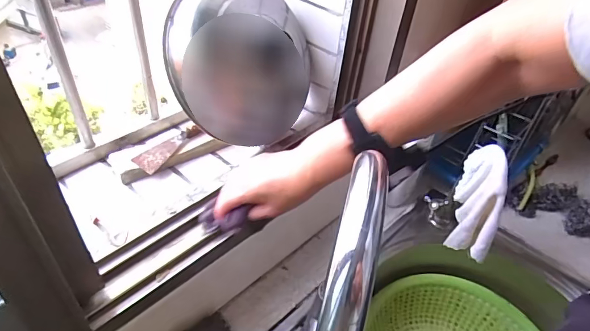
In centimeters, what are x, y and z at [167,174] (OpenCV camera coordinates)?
(-19.2, 1.4, 59.8)

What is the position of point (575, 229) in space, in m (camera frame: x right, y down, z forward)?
(0.476, 0.108, 0.739)

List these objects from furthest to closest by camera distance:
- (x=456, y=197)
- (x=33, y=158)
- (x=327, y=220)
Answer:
(x=327, y=220) > (x=456, y=197) > (x=33, y=158)

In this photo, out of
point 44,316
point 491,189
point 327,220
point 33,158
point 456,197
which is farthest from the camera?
point 327,220

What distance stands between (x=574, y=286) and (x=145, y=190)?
695mm

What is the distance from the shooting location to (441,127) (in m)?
0.403

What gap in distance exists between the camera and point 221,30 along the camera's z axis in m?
0.561

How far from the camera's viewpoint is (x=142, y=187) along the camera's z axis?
570 millimetres

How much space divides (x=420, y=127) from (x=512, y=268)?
1.584ft

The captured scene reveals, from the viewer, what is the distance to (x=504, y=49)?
13.14 inches

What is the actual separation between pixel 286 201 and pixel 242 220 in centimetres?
6.7

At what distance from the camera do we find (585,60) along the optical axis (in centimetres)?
27.4

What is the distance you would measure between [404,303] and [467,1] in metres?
0.522

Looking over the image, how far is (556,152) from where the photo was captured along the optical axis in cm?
90.4

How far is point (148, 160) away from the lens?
58.5 centimetres

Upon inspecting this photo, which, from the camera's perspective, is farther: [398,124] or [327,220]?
[327,220]

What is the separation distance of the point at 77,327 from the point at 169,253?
139 millimetres

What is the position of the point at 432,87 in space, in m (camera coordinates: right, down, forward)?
(0.122, -0.070, 0.375)

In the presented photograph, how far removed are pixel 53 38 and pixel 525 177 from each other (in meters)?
0.843

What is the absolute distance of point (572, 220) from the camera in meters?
0.748

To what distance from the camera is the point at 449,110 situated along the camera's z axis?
38.5cm

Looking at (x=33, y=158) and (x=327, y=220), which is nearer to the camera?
(x=33, y=158)

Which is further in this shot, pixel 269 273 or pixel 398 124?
pixel 269 273
